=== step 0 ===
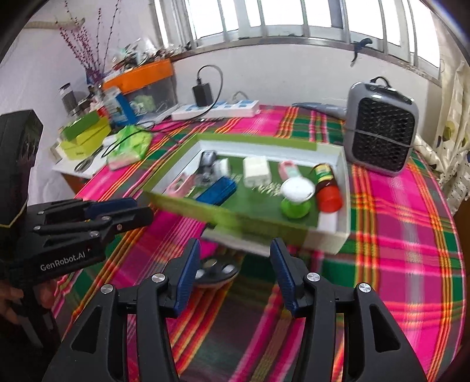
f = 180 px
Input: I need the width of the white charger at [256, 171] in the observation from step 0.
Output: 0.035 m
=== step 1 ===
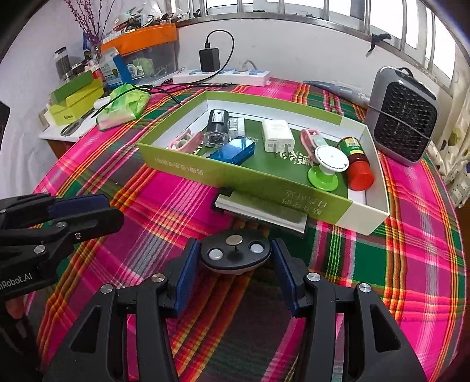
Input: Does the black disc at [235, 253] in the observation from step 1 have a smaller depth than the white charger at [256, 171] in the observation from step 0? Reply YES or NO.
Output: YES
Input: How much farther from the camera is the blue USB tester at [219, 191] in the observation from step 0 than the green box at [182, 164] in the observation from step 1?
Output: 0.058 m
